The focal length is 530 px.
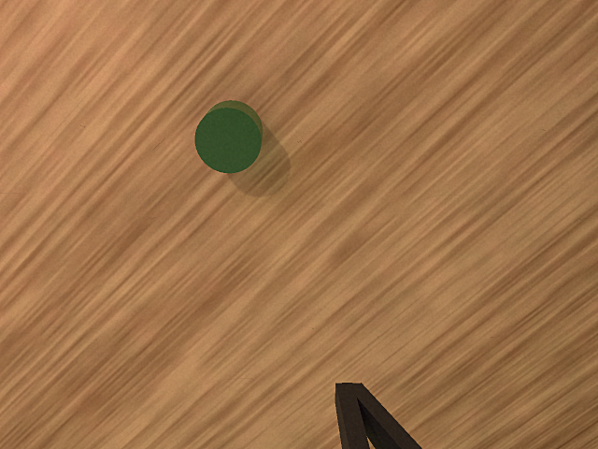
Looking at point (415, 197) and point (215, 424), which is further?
point (215, 424)

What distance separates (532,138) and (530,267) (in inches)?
3.40

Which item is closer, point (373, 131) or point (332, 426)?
point (373, 131)

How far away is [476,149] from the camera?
322 mm

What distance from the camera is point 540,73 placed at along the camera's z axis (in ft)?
1.008

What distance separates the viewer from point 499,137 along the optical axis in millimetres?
320

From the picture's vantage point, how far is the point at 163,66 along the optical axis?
29.9 cm

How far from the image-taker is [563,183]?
0.332 metres

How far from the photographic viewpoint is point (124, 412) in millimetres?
382

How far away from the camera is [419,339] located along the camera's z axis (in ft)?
1.209

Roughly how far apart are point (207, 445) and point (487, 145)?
0.948 feet

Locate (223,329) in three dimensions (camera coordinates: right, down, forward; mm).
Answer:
(-51, 71, 361)

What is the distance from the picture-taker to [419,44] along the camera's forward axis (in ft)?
0.982

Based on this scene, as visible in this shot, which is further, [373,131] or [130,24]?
[373,131]

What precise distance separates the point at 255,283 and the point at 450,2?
20.4 centimetres

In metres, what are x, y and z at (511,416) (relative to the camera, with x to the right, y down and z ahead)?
(0.158, 0.143, 0.395)

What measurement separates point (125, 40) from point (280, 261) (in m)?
0.159
